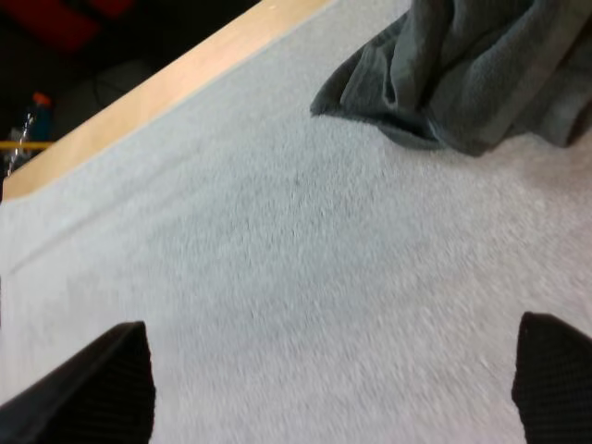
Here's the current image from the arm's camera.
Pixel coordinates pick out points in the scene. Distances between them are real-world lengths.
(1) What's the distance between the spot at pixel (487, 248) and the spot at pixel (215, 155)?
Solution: Best guess: 25.8 cm.
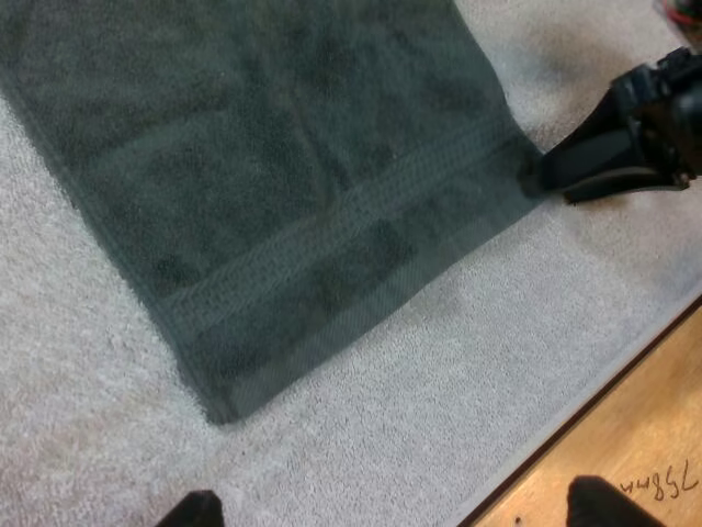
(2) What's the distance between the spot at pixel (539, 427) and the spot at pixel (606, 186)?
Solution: Best guess: 15.0 cm.
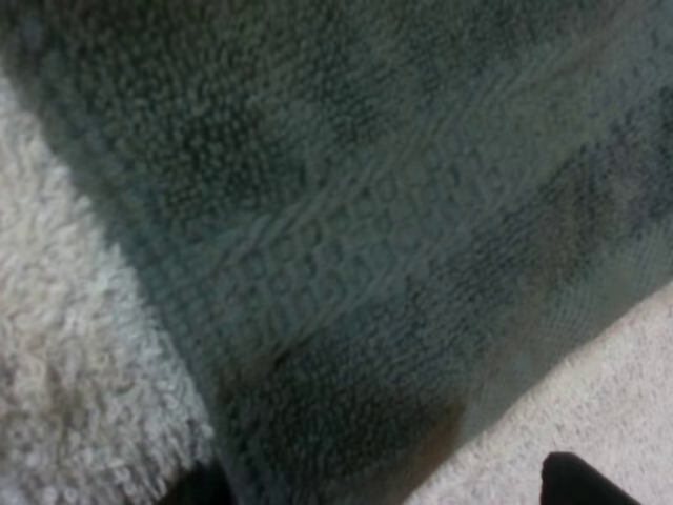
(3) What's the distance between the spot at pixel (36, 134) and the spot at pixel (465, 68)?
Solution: Best guess: 7.1 cm.
